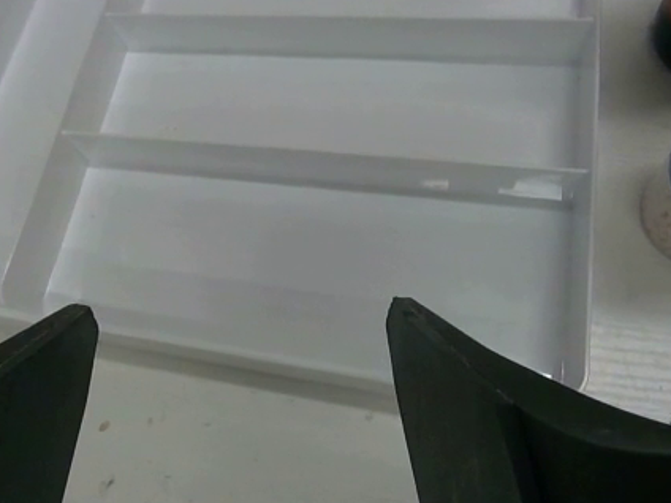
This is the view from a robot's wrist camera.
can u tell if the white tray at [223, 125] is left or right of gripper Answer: left
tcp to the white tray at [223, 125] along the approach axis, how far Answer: 0.194 m
